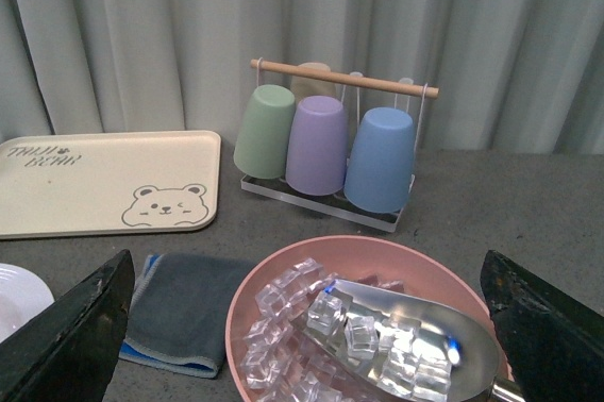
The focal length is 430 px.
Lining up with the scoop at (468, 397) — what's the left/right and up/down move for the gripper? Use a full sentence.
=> Relative to where the gripper currently aims, the scoop at (468, 397) lies 11.8 centimeters right and 18.4 centimeters down.
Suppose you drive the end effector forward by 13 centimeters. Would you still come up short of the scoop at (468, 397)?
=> No.
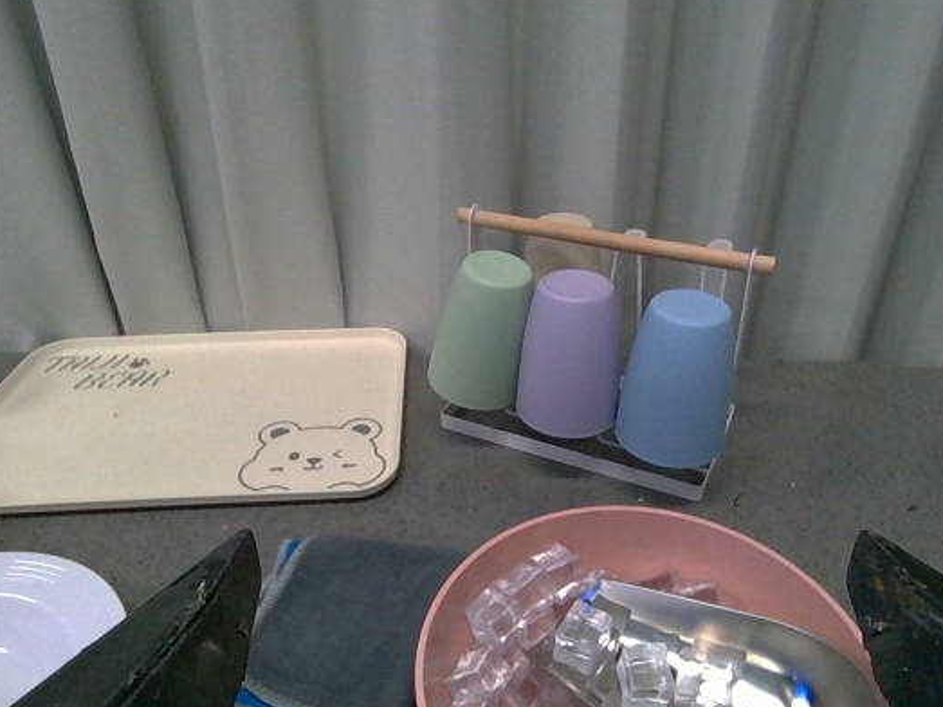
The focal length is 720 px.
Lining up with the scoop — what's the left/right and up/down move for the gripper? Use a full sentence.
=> Relative to where the gripper currently aims, the scoop lies 12.4 centimeters right and 18.5 centimeters down.
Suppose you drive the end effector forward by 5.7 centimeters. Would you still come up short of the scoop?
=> Yes.
